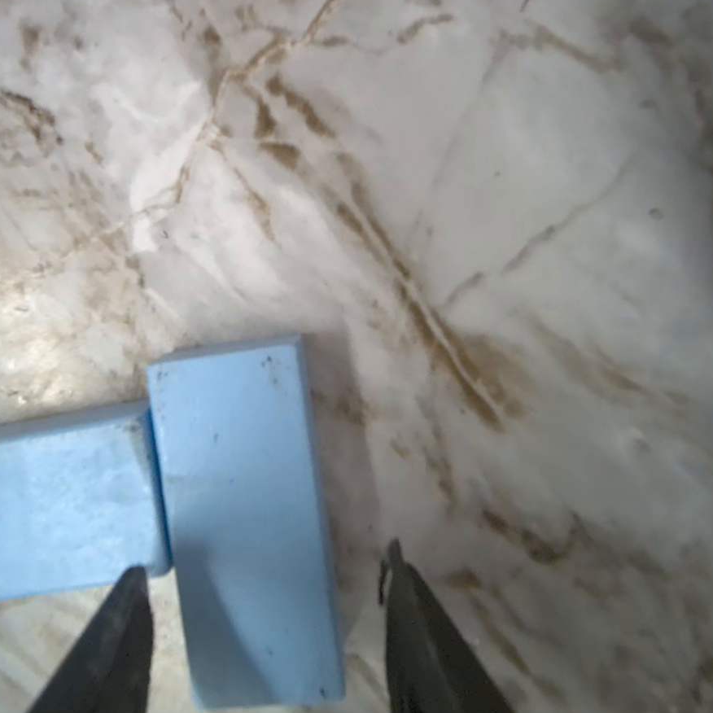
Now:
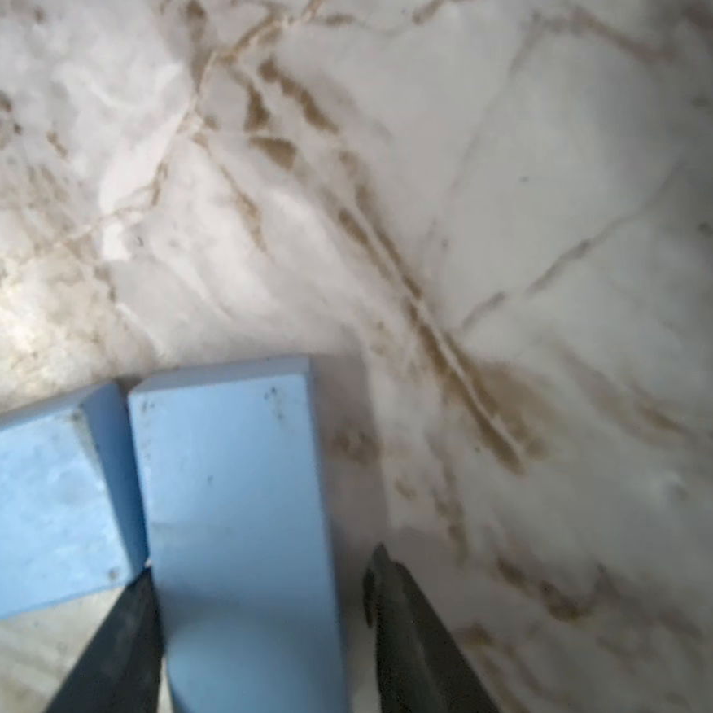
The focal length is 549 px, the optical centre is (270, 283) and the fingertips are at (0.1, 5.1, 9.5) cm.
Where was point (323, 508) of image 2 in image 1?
[314, 460]
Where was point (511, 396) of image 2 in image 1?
[490, 363]
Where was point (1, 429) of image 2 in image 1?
[67, 429]
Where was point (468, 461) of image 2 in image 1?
[454, 422]
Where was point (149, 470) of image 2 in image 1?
[163, 430]
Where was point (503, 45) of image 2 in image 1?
[475, 60]
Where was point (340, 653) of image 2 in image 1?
[329, 589]
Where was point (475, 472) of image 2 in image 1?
[461, 431]
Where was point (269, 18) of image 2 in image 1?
[275, 41]
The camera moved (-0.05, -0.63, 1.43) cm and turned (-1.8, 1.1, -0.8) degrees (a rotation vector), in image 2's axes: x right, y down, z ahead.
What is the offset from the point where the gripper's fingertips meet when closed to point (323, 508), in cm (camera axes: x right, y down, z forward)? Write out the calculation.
In image 1: (314, 460)
Lens distortion: small
Corrected for the turn = (314, 460) rotated by (1.8, -1.1, 0.8) degrees = (301, 441)
Disparity in y = 441 - 508 = -67 px
Pixels from centre = 441 - 283 = 158 px
Depth = (focal length * move down - pixels from centre * move ahead) / disparity = (549 * (-0.63) - 158 * 1.43) / (-67) = (-345.87 - 225.94) / (-67) = -571.81 / (-67) = 8.5 cm
Right of the camera: about 0.8 cm
Down from the camera: about 3.3 cm
Offset = (right, down, depth) - fingertips = (0.8, 3.3, 8.5) - (0.1, 5.1, 9.5) = (0.7, -1.8, -1.0) cm
Between the fingers? no
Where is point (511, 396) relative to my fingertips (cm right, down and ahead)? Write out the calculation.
In image 1: (490, 363)
Lens distortion: small
Corrected for the turn = (490, 363) rotated by (1.8, -1.1, 0.8) degrees = (476, 348)
Disparity in y = 348 - 396 = -48 px
Pixels from centre = 348 - 283 = 65 px
Depth = (focal length * move down - pixels from centre * move ahead) / disparity = (549 * (-0.63) - 65 * 1.43) / (-48) = (-345.87 - 92.95) / (-48) = -438.82 / (-48) = 9.1 cm
Right of the camera = (x - centre x) * depth / focal length = (511 - 270) * 9.1 / 549 = 4.0 cm
Down from the camera = (y - centre y) * depth / focal length = (396 - 283) * 9.1 / 549 = 1.9 cm
Offset = (right, down, depth) - fingertips = (4.0, 1.9, 9.1) - (0.1, 5.1, 9.5) = (3.9, -3.2, -0.4) cm
Between the fingers? no
